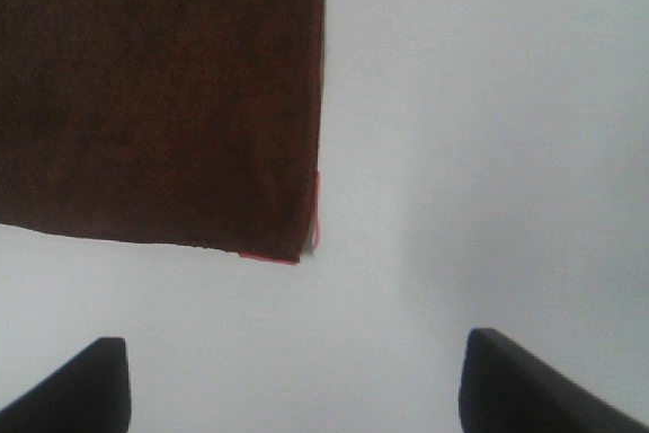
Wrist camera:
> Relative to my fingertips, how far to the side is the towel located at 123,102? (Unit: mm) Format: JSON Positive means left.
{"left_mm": 76}
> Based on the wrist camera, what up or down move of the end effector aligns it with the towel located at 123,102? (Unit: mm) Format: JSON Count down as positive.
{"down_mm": -32}
